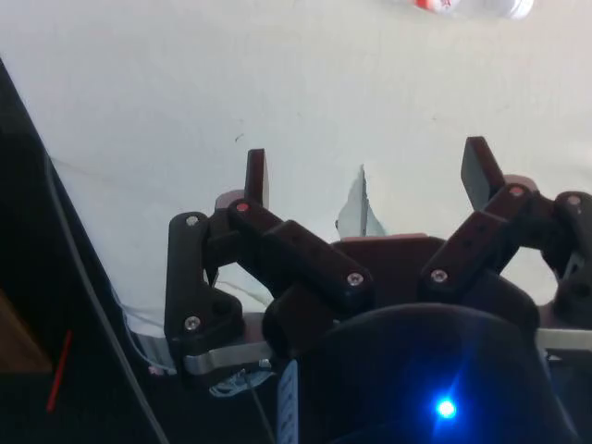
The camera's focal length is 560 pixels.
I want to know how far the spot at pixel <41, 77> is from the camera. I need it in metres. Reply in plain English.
In this image, the depth of the spot at pixel <41, 77> is roughly 0.598 m.
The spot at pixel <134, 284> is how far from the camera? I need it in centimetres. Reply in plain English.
The camera sees the spot at pixel <134, 284> at a depth of 87.8 cm.
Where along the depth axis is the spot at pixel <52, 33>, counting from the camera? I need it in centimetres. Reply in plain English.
The z-distance from the camera to the spot at pixel <52, 33> is 56.1 cm.
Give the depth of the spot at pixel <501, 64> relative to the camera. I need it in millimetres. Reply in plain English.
Seen from the camera, the spot at pixel <501, 64> lies at a depth of 594 mm.
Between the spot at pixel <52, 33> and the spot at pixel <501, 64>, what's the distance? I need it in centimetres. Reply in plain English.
A string stretched from the spot at pixel <52, 33> to the spot at pixel <501, 64> would measure 45.8 cm.
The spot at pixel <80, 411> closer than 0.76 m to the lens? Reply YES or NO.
NO
